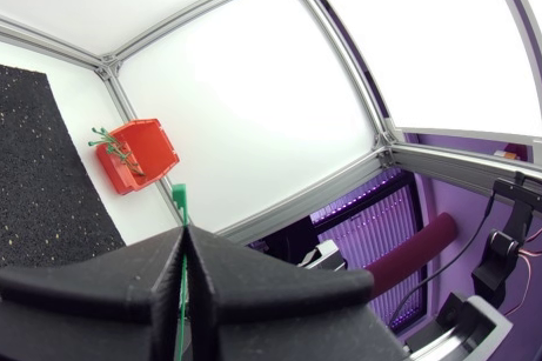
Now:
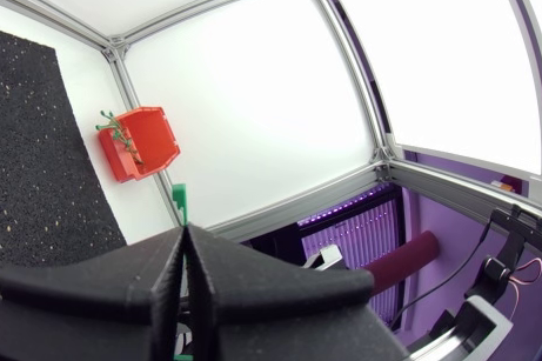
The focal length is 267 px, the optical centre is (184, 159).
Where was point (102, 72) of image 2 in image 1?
[97, 90]
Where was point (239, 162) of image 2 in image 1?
[240, 165]
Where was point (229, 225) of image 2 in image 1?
[239, 226]
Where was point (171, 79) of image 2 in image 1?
[164, 90]
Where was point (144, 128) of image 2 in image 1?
[140, 141]
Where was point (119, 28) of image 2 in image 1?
[109, 47]
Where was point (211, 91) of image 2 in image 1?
[204, 97]
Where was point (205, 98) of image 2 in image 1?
[199, 105]
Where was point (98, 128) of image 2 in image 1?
[91, 145]
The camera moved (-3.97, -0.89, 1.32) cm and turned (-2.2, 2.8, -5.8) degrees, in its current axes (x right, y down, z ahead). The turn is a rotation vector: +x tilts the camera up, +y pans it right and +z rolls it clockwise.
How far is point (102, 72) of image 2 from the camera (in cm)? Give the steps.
Match in image 1: (97, 90)
Lens distortion: too large to triangulate
Estimated depth ~ 75.5 cm
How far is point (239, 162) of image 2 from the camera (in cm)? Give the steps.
Match in image 1: (240, 165)
Lens distortion: small
Corrected for the turn = (240, 165) rotated by (2.2, -2.8, 5.8) degrees = (226, 160)
Parallax in x = 226 - 239 = -13 px
Pixels from centre = 226 - 184 = 42 px
Depth = (focal length * move right - pixels from centre * move ahead) / parallax = (267 * (-3.97) - 42 * 1.32) / (-13) = (-1059.99 - 55.44) / (-13) = -1115.43 / (-13) = 85.8 cm
